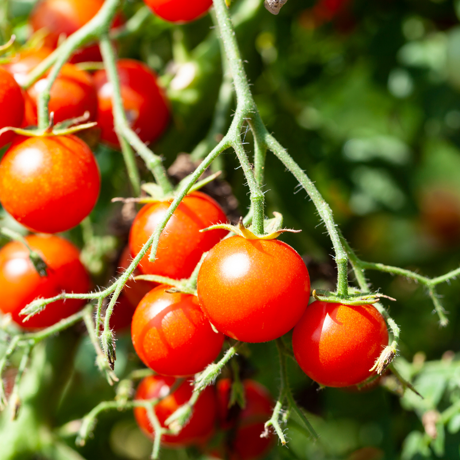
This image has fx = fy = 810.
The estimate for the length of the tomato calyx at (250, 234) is 2.5 centimetres.
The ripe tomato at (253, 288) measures 2.7 centimetres across.
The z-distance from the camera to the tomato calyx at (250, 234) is 19.6 centimetres.
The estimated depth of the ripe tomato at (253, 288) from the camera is 19.1 centimetres.
